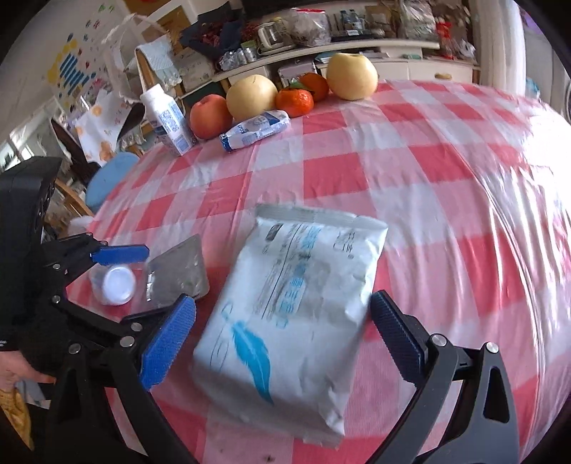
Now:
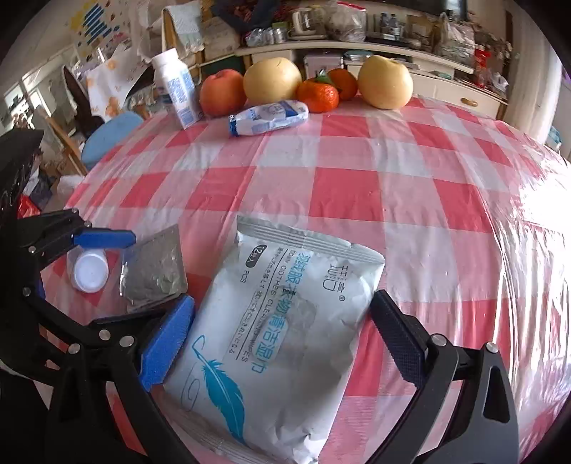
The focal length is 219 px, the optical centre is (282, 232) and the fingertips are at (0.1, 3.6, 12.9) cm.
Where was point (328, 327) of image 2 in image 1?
[340, 281]
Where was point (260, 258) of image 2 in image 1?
[277, 233]
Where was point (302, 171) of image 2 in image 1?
[292, 166]
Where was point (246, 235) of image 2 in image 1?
[264, 218]
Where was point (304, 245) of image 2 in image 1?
[315, 220]
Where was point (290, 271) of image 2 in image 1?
[304, 239]
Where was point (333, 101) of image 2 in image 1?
[308, 103]
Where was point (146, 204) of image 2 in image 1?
[160, 223]
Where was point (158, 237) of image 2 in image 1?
[181, 246]
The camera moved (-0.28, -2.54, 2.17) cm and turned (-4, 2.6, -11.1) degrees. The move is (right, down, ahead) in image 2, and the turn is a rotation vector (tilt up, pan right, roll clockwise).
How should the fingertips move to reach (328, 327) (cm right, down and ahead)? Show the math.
Match in image 1: (340, 281)
Lens distortion: too large to triangulate
Depth ≈ 9.5 cm
Right of the camera ≈ 2.2 cm
Down from the camera ≈ 4.5 cm
From the fingertips = (right, down, depth) - fingertips = (2.2, 4.5, 9.5) - (0.1, 3.6, 12.9) = (2.1, 0.9, -3.4) cm
Between the fingers? maybe
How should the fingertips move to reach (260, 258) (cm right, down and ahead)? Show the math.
Match in image 1: (277, 233)
Lens distortion: small
Without the rotation = (277, 233) rotated by (4, -2.6, 11.1) degrees = (268, 216)
Shift in y = 216 - 258 = -42 px
Pixels from centre = 216 - 232 = -16 px
Depth = (focal length · move down - pixels from centre · move ahead) / shift = (219 · (-2.54) - (-16) · 2.17) / (-42) = (-556.26 - (-34.72)) / (-42) = -521.54 / (-42) = 12.4 cm
Right of the camera = (x - centre x) · depth / focal length = (260 - 282) · 12.4 / 219 = -1.2 cm
Down from the camera = (y - centre y) · depth / focal length = (258 - 232) · 12.4 / 219 = 1.5 cm
From the fingertips = (right, down, depth) - fingertips = (-1.2, 1.5, 12.4) - (0.1, 3.6, 12.9) = (-1.3, -2.1, -0.5) cm
Between the fingers? no
